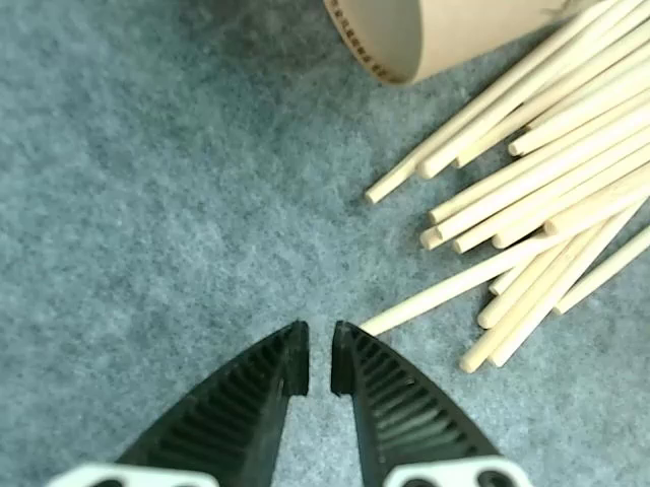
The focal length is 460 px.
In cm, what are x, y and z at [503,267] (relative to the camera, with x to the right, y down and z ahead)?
(5.3, 0.7, 14.5)

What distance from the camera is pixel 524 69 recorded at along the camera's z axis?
0.147 m

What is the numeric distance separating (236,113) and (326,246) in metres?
0.045

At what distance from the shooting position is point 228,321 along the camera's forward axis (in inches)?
5.01

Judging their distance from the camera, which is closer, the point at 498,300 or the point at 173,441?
the point at 173,441

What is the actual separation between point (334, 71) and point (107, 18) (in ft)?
0.199

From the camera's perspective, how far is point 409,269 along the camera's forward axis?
14.3cm

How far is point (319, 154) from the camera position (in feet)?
0.438

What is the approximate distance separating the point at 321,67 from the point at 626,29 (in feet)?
0.358

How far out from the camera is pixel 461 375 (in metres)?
0.150

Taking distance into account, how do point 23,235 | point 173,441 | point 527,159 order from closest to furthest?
point 173,441 < point 23,235 < point 527,159

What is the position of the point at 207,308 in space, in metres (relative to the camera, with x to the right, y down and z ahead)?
(-0.035, 0.018, 0.126)

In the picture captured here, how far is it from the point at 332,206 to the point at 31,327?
83 millimetres

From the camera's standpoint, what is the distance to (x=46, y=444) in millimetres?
115

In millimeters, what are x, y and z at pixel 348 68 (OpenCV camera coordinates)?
(4, -52, 135)

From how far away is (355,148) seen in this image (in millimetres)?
137

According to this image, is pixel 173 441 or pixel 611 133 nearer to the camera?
pixel 173 441

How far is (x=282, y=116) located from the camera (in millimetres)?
130

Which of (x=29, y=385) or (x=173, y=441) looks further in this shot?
(x=29, y=385)

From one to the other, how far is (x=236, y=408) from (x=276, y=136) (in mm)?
74

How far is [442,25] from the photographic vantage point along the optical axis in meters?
0.091

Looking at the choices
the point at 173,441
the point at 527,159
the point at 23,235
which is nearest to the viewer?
the point at 173,441

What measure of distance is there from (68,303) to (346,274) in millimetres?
74
